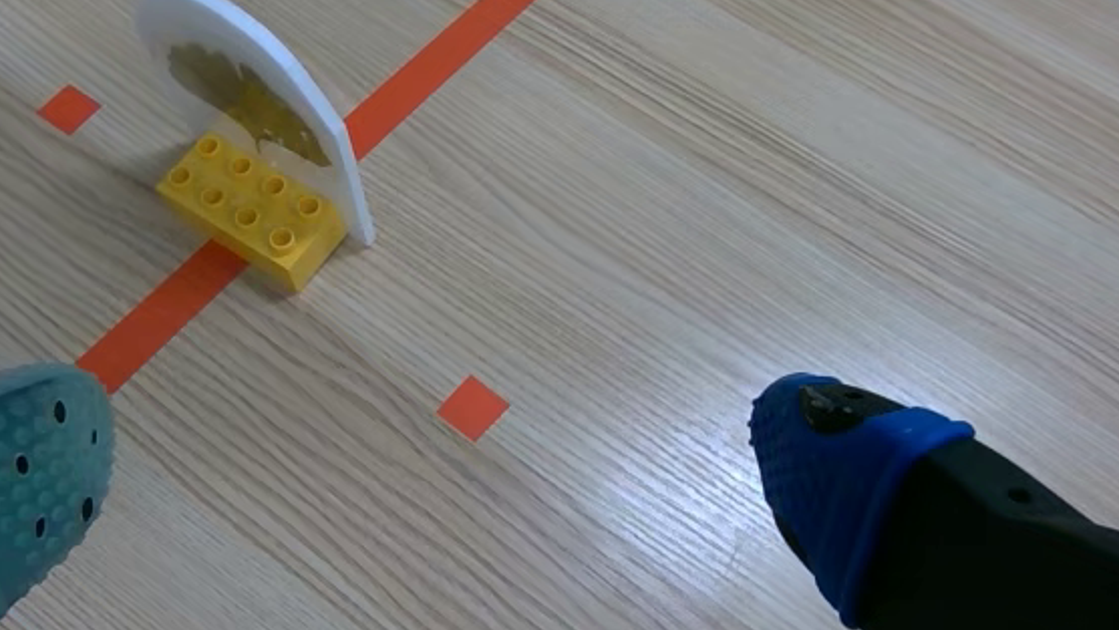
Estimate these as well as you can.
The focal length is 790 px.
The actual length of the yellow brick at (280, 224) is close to 2.7 in.
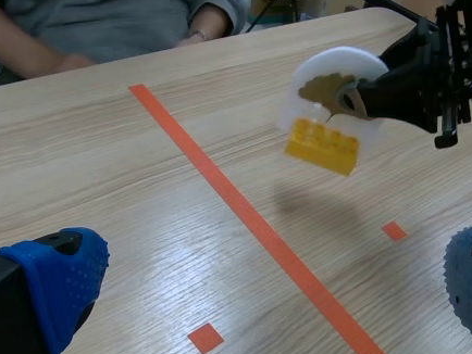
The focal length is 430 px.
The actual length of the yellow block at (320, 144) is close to 2.4 in.
